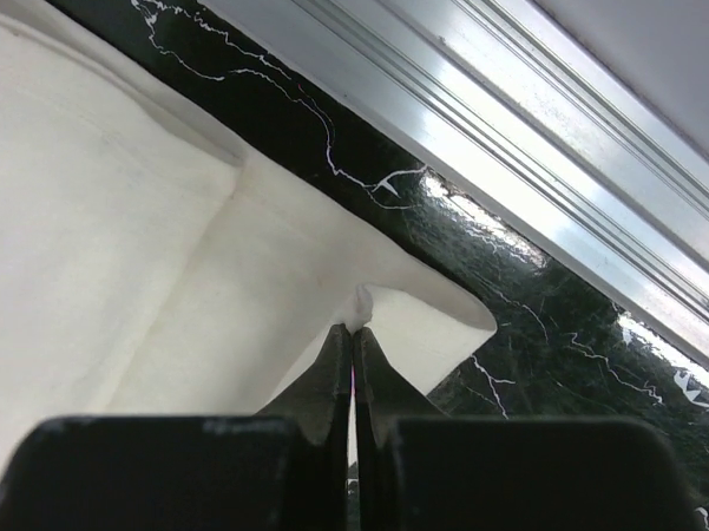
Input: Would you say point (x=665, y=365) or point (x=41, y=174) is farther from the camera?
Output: Point (x=665, y=365).
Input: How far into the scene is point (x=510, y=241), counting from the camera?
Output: 19.5 cm.
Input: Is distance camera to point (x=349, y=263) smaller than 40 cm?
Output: Yes.
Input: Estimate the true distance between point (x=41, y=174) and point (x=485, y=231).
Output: 17.8 cm.
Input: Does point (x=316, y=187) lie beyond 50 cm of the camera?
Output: No.
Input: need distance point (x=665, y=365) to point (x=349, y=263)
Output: 16.3 cm.
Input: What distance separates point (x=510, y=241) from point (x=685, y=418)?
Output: 14.5 cm.
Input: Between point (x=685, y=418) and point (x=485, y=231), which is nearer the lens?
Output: Point (x=485, y=231).
